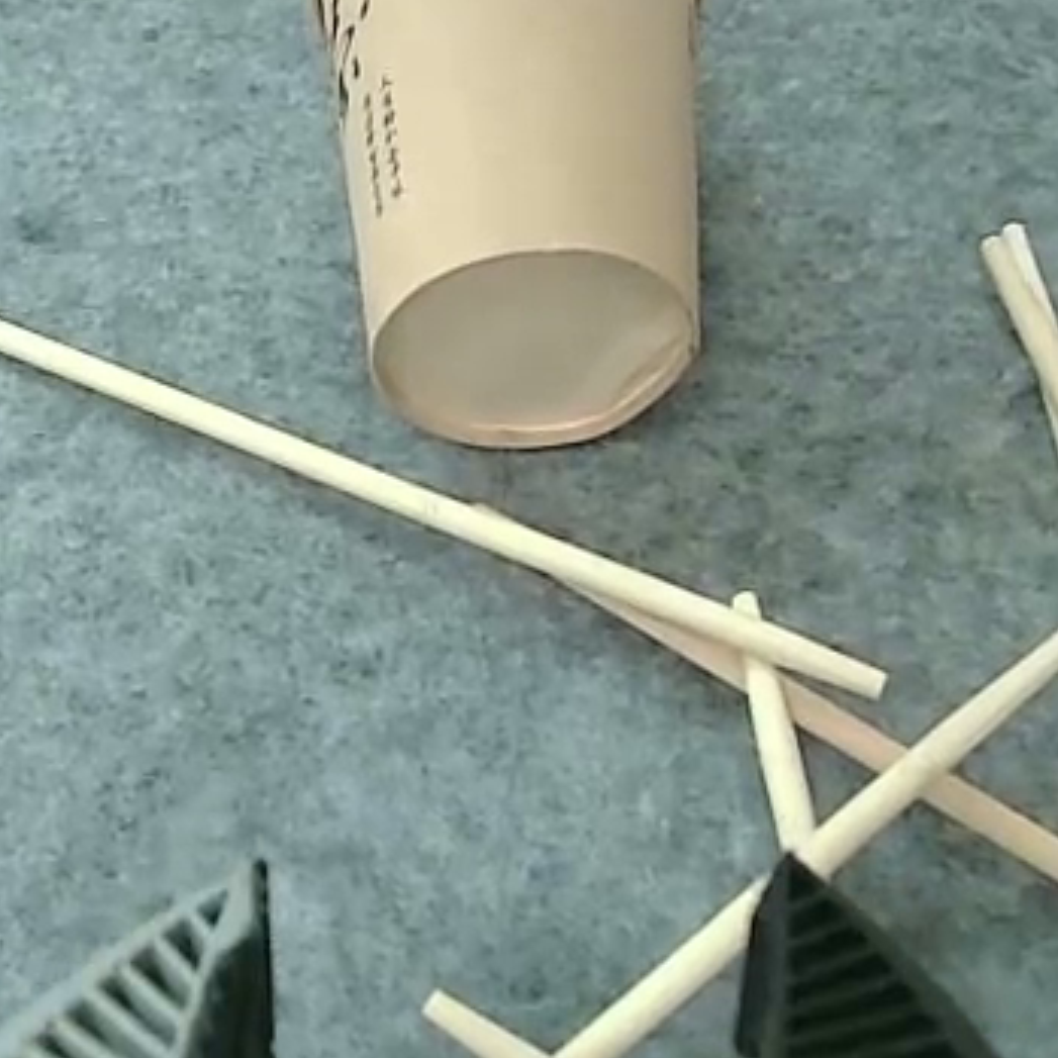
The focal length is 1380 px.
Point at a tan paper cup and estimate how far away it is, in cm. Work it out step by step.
Position in the image: (513, 77)
Edges: (350, 195), (695, 195)
Apparent size = 695 − 350 = 345 px
Real size ≈ 4.7 cm
Depth = focal length × real size / apparent size = 1380 × 4.7 / 345 = 18.8 cm
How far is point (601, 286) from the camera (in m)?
0.183
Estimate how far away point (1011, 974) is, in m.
0.180
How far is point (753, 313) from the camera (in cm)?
21.9
